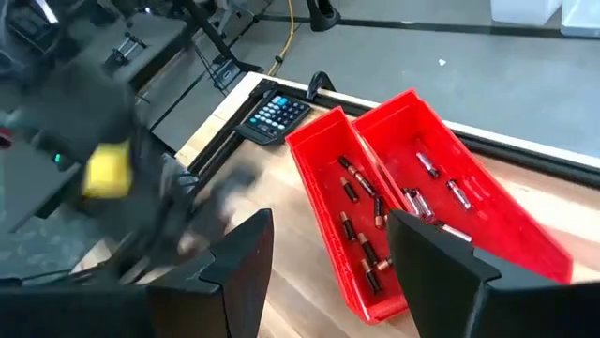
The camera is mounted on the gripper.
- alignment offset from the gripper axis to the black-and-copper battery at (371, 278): right by 7.8 cm, then down by 23.0 cm
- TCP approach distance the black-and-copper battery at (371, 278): 24.0 cm
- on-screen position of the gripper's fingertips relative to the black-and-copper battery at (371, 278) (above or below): above
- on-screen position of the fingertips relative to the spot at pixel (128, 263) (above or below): above
